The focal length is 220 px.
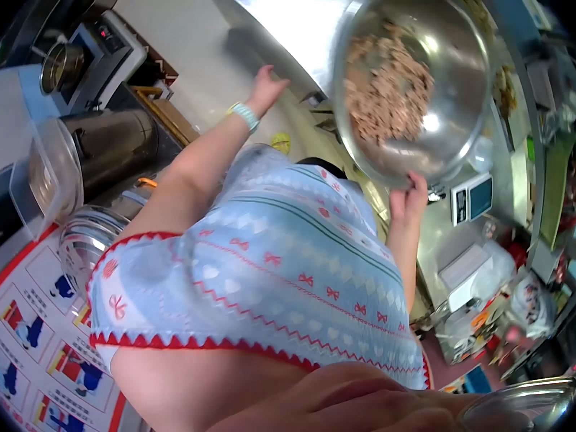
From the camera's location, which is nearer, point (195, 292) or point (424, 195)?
point (195, 292)

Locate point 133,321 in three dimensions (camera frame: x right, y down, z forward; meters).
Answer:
(-0.108, 0.074, 0.115)

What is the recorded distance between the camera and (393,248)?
1.296ft

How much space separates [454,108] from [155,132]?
1036 mm

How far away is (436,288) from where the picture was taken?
0.787m

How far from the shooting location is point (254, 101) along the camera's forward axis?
403 millimetres

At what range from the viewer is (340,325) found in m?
0.193

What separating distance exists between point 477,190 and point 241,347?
818mm

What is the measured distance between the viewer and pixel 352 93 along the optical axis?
0.329 meters

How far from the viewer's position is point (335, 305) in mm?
209

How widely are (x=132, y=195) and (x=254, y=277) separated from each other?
0.426 metres

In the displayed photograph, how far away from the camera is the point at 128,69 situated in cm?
67.0

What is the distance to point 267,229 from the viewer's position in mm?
224

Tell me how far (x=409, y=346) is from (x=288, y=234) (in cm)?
20.3

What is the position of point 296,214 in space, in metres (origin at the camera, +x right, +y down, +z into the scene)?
(0.010, -0.002, 0.250)

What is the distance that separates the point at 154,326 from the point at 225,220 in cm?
13.5

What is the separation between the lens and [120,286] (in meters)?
0.125

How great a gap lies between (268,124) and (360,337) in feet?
4.304

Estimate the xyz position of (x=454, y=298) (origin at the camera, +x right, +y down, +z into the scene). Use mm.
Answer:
(667, 326, 655)
